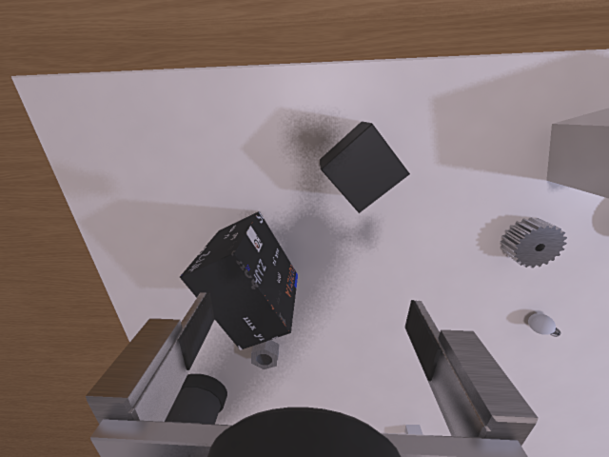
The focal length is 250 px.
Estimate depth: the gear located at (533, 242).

268 millimetres

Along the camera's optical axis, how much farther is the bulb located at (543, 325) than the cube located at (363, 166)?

103 millimetres

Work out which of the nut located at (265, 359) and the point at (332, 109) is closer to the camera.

the point at (332, 109)

